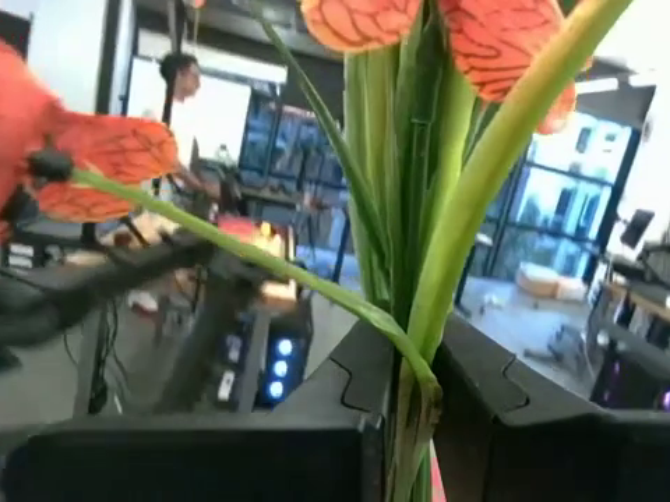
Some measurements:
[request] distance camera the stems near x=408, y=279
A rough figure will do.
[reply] 9 centimeters.
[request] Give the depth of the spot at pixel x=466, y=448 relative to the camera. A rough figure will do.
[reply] 7 centimeters.
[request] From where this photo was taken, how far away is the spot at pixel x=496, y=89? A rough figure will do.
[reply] 8 centimeters.
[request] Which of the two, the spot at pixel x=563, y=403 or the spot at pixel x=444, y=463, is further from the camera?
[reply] The spot at pixel x=444, y=463.
